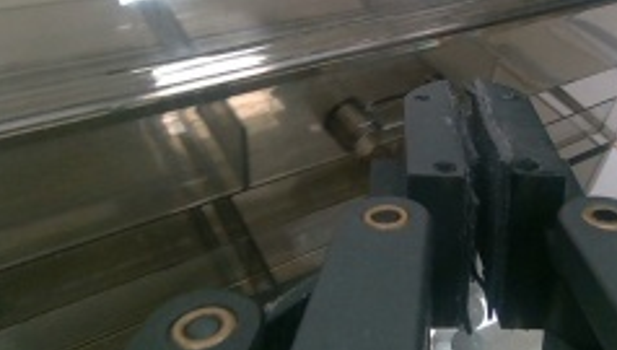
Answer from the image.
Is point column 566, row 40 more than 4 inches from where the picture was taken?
yes
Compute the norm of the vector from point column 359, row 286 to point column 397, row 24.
3.2 inches
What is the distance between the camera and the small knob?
4.9 inches
